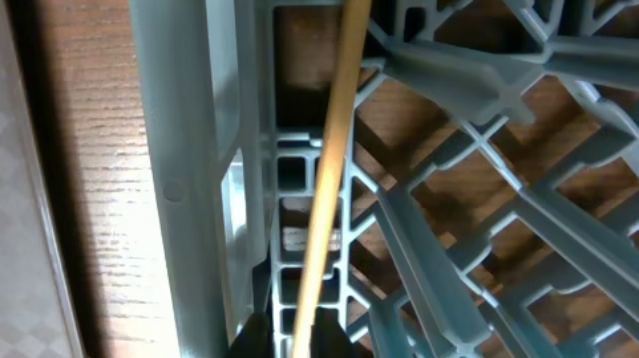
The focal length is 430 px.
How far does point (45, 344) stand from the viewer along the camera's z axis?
0.650 ft

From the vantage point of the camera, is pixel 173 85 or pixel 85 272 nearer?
pixel 173 85

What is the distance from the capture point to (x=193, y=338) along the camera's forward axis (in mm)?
80

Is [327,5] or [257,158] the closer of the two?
[257,158]

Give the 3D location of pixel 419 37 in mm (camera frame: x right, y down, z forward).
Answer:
(32, -46, 145)

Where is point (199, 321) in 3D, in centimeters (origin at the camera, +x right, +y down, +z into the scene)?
(-2.3, 2.7, 7.9)

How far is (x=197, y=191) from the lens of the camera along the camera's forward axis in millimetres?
70

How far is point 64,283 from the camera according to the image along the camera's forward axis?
0.184 metres

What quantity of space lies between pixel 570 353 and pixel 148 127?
20.2 centimetres

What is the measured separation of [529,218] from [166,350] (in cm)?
17.3

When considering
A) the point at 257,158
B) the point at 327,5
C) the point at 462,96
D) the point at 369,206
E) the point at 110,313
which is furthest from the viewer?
the point at 110,313

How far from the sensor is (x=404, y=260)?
12.8 centimetres

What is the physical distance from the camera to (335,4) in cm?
14.1

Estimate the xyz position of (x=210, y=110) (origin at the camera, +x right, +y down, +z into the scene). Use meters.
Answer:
(-0.018, -0.011, 0.070)

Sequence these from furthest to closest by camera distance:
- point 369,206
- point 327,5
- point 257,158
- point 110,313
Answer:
1. point 110,313
2. point 369,206
3. point 327,5
4. point 257,158

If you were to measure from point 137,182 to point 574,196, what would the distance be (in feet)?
0.594

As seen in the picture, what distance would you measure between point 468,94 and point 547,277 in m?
0.127

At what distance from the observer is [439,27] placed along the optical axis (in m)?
0.150

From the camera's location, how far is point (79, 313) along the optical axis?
0.196 meters

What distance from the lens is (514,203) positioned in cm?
17.0

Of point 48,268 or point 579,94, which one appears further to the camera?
point 48,268

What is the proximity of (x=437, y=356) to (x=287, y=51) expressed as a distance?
0.362 feet
